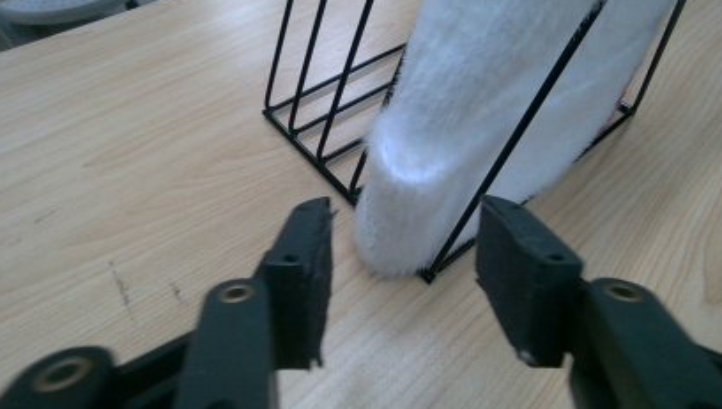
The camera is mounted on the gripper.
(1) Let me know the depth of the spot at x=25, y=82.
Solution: Maybe 29.6 cm.
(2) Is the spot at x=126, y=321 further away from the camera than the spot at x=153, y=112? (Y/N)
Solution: N
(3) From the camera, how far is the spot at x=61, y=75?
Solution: 30.0 cm from the camera.
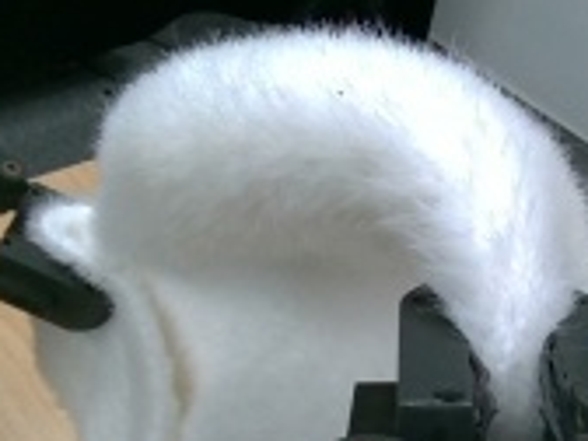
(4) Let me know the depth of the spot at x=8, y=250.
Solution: Maybe 24.5 cm.
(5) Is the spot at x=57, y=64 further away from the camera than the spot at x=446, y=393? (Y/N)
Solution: Y
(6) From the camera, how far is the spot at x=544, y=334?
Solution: 9.3 cm from the camera.
